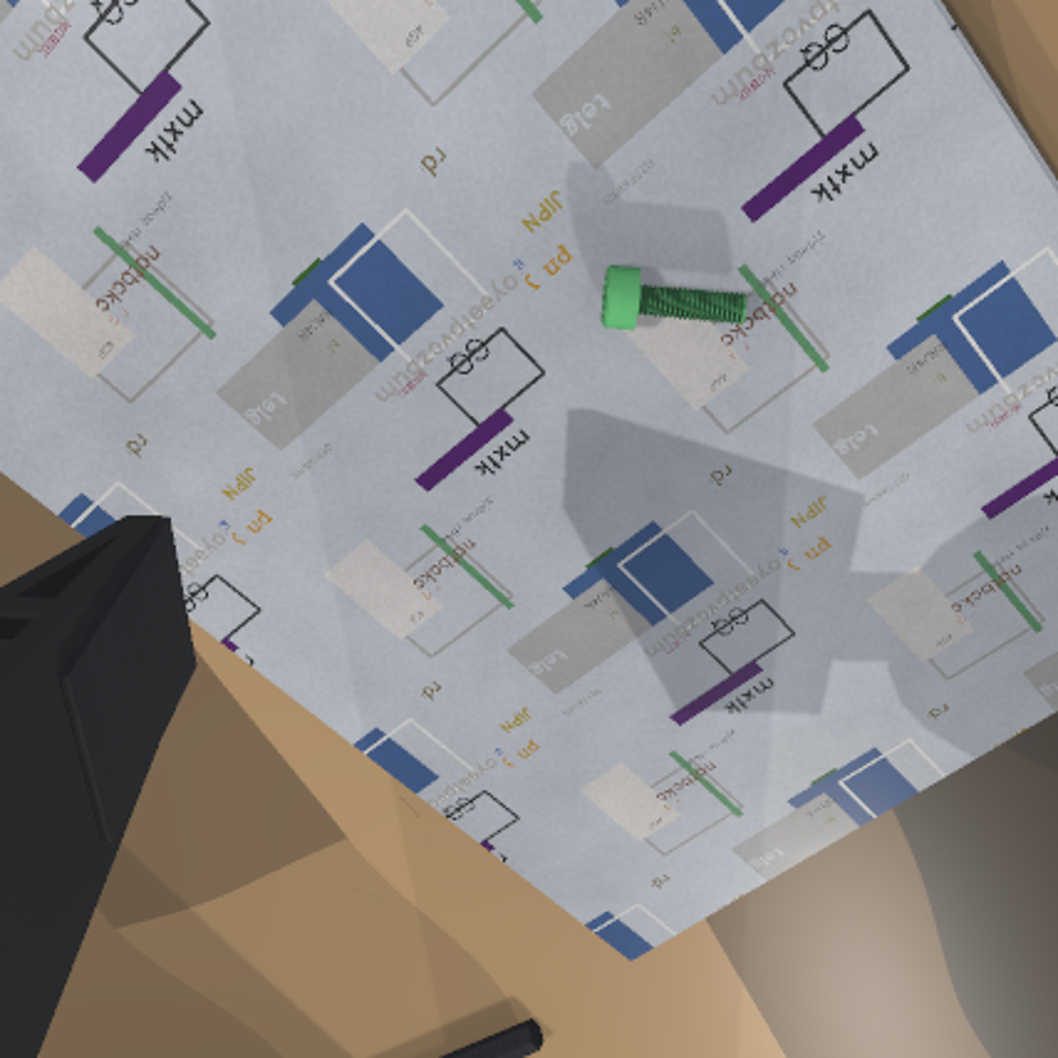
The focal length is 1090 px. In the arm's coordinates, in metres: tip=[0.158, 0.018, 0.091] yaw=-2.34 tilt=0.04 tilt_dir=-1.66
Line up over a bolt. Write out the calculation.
Bolt: pixel (662, 301)
Going straight down, the gripper lands at: (620, 330)
Error right in the image ≈ 0.006 m
Error up in the image ≈ 0.007 m
Image right, in the arm's axes = (cos(yaw), sin(yaw)) = (cos(-2.34), sin(-2.34)) = (-0.696, -0.718)
Image up, in the arm's axes = (-sin(yaw), cos(yaw)) = (0.718, -0.696)
Move = error right · image right + error up · image up = 0.006 · (-0.696, -0.718) + 0.007 · (0.718, -0.696) = (0.001, -0.009) m
Goal = tip + move = (0.158, 0.018) + (0.001, -0.009) = (0.159, 0.009) m
Length of the move = √(0.001² + (-0.009)²) = 0.009 m
Lined up to begin with (within 0.02 m)? 0.009 < 0.02, so yes
